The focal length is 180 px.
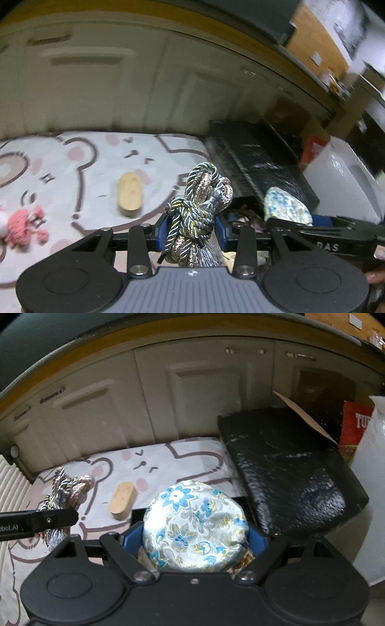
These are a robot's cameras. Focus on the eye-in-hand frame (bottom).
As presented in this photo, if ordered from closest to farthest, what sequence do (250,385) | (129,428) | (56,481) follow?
(56,481), (250,385), (129,428)

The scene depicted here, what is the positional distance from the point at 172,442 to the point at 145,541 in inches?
16.94

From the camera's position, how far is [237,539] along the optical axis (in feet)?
0.373

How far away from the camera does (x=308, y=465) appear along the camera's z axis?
0.296m

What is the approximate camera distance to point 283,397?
0.404 metres

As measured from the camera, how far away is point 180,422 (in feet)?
1.613

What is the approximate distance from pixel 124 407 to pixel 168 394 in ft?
0.421

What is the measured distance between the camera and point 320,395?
0.423 m

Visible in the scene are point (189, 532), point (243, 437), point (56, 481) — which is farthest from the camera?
point (243, 437)

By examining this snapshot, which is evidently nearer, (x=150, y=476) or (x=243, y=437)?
(x=243, y=437)

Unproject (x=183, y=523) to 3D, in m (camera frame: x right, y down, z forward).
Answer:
(-0.009, 0.030, 0.121)

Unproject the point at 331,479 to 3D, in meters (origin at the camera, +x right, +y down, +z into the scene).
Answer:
(0.253, 0.000, 0.266)

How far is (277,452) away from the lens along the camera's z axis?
0.330m

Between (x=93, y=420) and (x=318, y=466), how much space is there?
0.583 meters

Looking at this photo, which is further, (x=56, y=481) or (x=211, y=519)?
(x=56, y=481)

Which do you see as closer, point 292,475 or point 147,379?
point 292,475

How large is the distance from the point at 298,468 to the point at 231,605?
1.042 ft

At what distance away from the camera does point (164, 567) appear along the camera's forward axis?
0.107 m

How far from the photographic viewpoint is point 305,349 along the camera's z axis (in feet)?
1.053

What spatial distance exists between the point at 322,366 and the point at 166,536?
599 millimetres

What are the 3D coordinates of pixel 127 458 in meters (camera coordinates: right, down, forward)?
(-0.199, -0.062, 0.493)

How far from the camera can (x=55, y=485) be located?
147 mm

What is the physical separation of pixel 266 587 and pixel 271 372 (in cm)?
50.4
